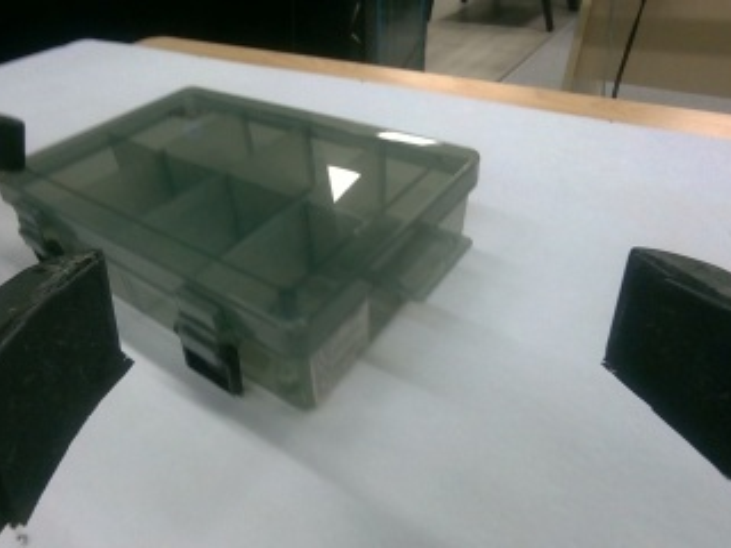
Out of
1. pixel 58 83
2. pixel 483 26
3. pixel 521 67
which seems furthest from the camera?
pixel 483 26

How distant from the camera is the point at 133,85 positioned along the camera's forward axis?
1.484 feet

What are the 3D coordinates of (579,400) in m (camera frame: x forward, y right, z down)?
(0.181, 0.075, 0.045)

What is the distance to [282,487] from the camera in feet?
0.510

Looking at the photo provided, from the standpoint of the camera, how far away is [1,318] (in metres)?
0.062

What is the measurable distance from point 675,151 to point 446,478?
27.1 cm

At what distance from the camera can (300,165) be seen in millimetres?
276

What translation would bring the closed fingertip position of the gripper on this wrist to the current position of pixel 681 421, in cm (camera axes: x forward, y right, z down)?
(-3.4, 4.8, 1.6)

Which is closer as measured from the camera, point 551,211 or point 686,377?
point 686,377

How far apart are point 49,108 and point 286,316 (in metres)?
0.402

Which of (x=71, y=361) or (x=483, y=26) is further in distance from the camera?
(x=483, y=26)

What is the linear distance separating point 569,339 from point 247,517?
0.454 ft

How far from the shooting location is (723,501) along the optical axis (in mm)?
153

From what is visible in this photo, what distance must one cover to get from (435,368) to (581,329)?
6.4 cm

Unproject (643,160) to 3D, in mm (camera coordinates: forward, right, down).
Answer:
(314, 168, -69)

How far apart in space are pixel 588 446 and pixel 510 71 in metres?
2.602

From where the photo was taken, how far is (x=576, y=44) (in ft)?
4.654

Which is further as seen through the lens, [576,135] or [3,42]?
[3,42]

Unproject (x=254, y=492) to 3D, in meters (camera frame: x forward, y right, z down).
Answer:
(0.154, -0.035, 0.069)

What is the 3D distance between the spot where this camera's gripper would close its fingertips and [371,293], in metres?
0.065

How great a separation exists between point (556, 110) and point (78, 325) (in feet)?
1.426

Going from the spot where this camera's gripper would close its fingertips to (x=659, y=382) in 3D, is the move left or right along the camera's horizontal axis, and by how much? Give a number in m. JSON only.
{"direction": "right", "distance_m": 0.047}

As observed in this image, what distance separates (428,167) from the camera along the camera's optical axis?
9.64 inches

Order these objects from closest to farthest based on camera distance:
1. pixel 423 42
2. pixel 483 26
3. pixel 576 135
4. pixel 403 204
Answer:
1. pixel 403 204
2. pixel 576 135
3. pixel 423 42
4. pixel 483 26

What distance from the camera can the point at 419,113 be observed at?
381mm

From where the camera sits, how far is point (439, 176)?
21.6 cm

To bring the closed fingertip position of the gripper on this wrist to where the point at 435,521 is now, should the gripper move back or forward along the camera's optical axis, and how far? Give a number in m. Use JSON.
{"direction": "forward", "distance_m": 0.035}
